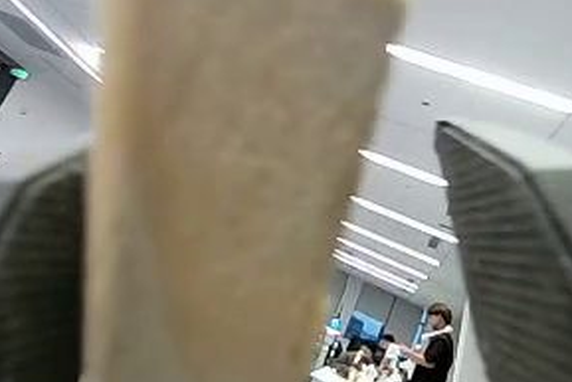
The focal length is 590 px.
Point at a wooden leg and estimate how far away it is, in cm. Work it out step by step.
Position in the image: (244, 74)
Edge pixels: (90, 225), (335, 233)
Apparent size = sqrt((335 - 90)**2 + (233 - 225)**2) = 245 px
Actual size ~ 3.1 cm
Depth = focal length * actual size / apparent size = 590 * 3.1 / 245 = 7.5 cm
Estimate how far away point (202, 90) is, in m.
0.07
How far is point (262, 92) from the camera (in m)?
0.07
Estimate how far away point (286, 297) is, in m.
0.08
